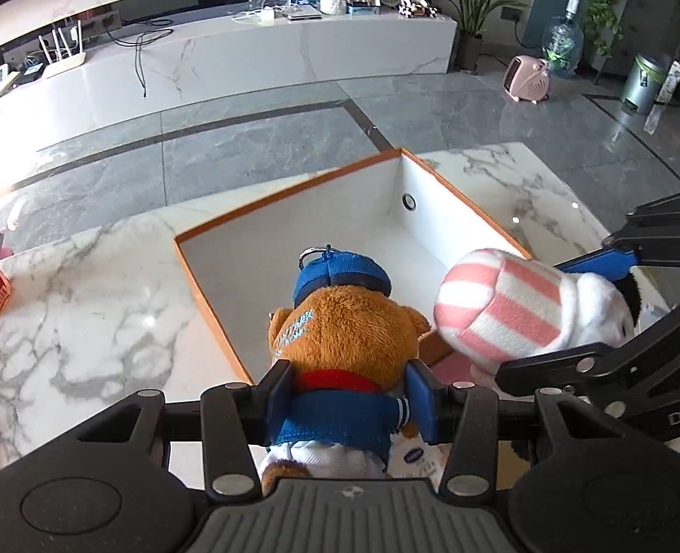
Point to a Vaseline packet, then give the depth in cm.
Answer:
[413,456], 34.3 cm

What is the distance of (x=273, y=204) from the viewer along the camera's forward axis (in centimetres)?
40.3

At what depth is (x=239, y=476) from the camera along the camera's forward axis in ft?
0.214

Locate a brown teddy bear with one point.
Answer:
[346,338]

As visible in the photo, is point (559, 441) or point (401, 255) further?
point (401, 255)

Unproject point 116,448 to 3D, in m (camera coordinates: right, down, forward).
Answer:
(-0.044, 0.034, 0.066)

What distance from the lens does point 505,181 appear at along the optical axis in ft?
2.097

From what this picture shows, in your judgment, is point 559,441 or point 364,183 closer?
point 559,441

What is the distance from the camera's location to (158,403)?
8.8 centimetres

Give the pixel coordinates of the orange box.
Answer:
(211, 300)

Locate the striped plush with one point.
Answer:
[506,311]

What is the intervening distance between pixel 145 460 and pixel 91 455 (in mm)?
12

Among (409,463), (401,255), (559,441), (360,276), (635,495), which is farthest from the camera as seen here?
(401,255)

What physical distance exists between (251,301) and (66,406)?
0.787ft

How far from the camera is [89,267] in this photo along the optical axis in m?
0.445

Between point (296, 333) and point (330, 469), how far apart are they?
5.4 cm

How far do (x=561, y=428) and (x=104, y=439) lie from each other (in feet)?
0.333

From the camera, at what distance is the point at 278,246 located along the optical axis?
0.449m

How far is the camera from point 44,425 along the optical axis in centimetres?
32.0

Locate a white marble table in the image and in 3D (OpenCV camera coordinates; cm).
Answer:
(83, 311), at (-30.3, 4.1, 40.7)

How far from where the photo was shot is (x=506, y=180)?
64.2cm

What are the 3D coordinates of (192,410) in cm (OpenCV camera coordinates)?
(-3.8, 3.4, 9.5)
